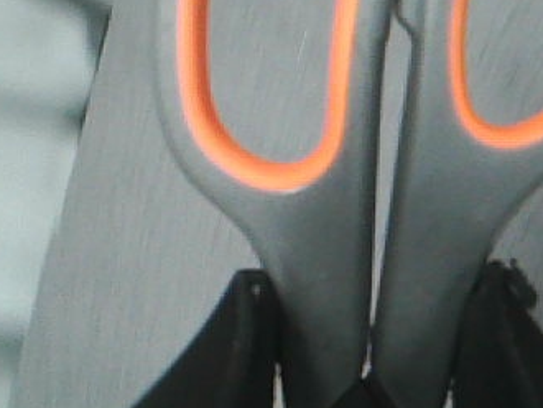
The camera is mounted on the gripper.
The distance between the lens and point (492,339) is 0.09 m.
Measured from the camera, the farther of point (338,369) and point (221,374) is point (338,369).
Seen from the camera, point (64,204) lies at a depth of 0.56 m.
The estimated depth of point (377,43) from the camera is 0.11 m.
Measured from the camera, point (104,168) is 0.55 m away.
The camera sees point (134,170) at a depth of 0.53 m.
